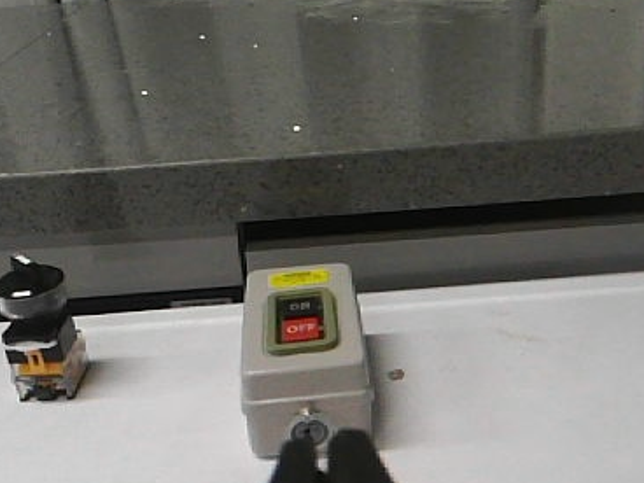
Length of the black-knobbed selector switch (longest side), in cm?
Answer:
7.4 cm.
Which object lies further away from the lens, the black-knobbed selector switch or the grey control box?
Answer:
The black-knobbed selector switch.
